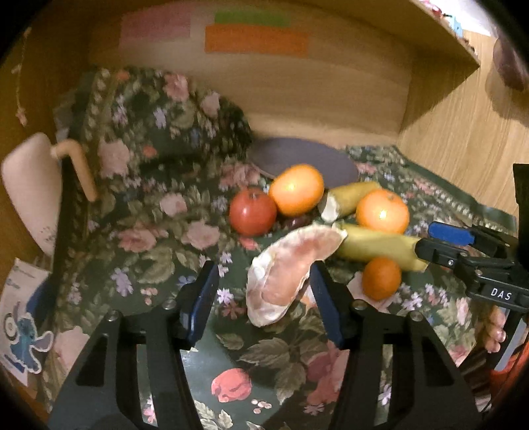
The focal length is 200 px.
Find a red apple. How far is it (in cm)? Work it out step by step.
Location: (253, 212)
Edges: (233, 197), (270, 229)
Size in the image = sqrt((270 - 233)**2 + (229 - 197)**2) = 49 px
Physical size ~ 4.8 cm
Distance = focal length * physical size / size in the image = 200 * 4.8 / 49 = 19.6 cm
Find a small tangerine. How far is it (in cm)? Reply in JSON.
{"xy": [381, 278], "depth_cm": 13.8}
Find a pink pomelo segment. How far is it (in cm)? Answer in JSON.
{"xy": [288, 265], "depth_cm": 15.2}
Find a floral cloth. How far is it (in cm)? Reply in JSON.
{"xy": [159, 238], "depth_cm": 18.2}
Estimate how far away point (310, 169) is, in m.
0.209
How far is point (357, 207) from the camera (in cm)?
22.0
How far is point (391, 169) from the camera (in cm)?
38.9
